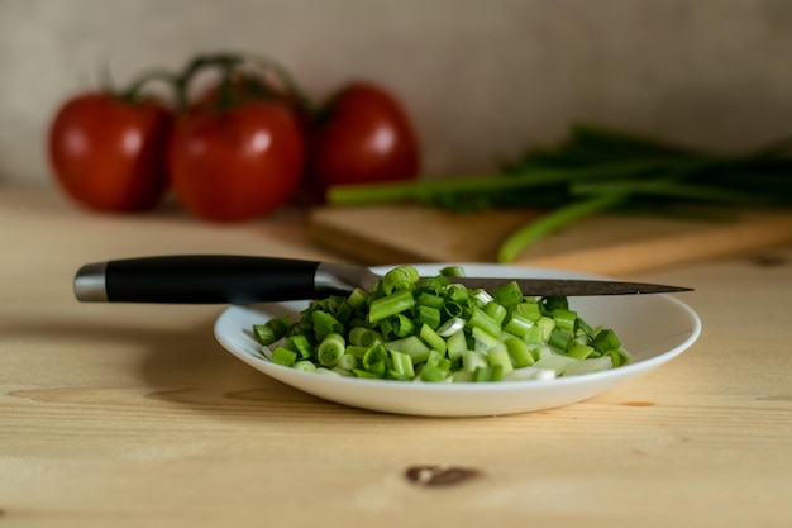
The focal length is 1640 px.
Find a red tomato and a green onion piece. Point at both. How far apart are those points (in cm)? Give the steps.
Red tomato: at (237, 161), depth ≈ 90.4 cm
Green onion piece: at (390, 305), depth ≈ 57.7 cm
Offset across the image ≈ 11.1 cm
Depth offset = 90.4 − 57.7 = 32.7 cm
Distance = √(offset across the image² + depth offset²) = √(11.1² + 32.7²) = 34.5 cm
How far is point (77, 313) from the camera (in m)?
0.716
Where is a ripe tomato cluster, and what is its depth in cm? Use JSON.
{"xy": [228, 142], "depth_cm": 90.3}
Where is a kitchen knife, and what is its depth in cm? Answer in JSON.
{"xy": [282, 280], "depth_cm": 62.8}
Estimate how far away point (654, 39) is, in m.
0.983
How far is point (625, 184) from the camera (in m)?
0.868
